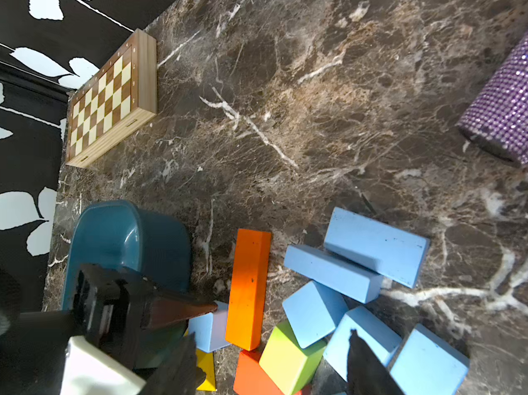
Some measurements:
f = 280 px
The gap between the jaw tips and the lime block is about 109 millimeters.
